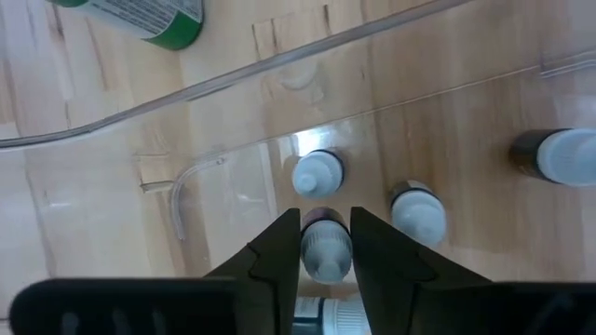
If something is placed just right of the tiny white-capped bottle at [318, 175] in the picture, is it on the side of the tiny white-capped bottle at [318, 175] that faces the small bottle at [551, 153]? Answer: Yes
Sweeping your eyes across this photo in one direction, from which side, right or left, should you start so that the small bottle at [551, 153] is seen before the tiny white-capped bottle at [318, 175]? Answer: Right
